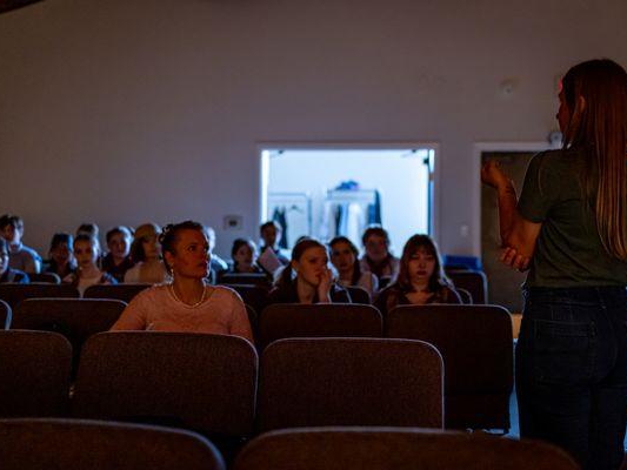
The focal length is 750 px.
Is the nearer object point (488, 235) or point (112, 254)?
point (112, 254)

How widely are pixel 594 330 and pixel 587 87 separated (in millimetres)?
570

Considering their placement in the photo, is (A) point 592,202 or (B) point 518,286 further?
(B) point 518,286

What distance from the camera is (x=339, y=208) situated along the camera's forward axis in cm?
1225

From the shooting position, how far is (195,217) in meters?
7.98

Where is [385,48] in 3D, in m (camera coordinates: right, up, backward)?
(0.75, 1.94, -7.82)

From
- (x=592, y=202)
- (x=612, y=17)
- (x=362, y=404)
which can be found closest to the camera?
(x=592, y=202)

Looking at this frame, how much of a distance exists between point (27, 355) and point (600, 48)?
700 centimetres

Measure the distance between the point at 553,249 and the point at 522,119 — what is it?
6.36m

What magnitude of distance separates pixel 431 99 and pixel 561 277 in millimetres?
6306

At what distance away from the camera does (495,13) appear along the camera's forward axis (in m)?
7.75

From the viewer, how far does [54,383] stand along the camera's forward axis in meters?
2.20

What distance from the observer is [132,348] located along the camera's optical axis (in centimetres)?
213

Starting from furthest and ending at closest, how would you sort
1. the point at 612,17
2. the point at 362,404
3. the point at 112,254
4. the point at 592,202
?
the point at 612,17 → the point at 112,254 → the point at 362,404 → the point at 592,202

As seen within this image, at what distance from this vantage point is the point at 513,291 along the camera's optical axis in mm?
8341

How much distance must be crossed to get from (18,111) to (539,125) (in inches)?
217

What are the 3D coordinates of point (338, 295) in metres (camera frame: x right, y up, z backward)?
(0.14, -0.34, -4.22)

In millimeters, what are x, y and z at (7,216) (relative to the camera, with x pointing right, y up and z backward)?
(-2903, 173, -7170)

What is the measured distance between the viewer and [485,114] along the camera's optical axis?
7.80 meters

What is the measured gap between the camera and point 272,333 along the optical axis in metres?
3.22

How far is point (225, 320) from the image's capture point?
3.10 metres

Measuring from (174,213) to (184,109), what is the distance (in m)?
1.10

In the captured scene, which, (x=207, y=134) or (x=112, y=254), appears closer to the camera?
(x=112, y=254)
